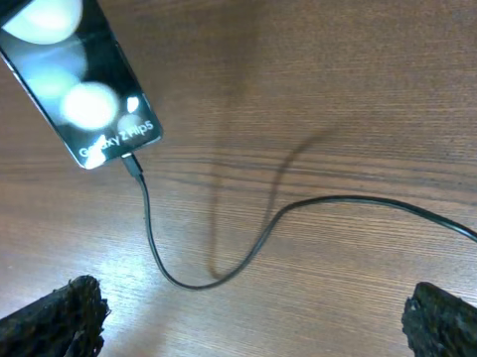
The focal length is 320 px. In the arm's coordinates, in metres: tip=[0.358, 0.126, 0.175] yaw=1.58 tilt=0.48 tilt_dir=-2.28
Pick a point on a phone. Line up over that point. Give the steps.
Phone: at (57, 44)
Going straight down, the gripper lands at: (341, 195)
Offset right in the picture ≈ -0.169 m
Offset up in the picture ≈ 0.107 m
Picture right, in the arm's axes = (cos(yaw), sin(yaw)) = (cos(1.58), sin(1.58)) = (-0.009, 1.000)
Picture up, in the arm's axes = (-sin(yaw), cos(yaw)) = (-1.000, -0.009)
Move = offset right × picture right + offset up × picture up = -0.169 × (-0.009, 1.000) + 0.107 × (-1.000, -0.009) = (-0.105, -0.170) m
Target = tip + move = (0.358, 0.126) + (-0.105, -0.170) = (0.253, -0.044) m
Length of the move = √((-0.105)² + (-0.170)²) = 0.200 m
Lined up to begin with (within 0.02 m)? 0.200 ≥ 0.02, so no
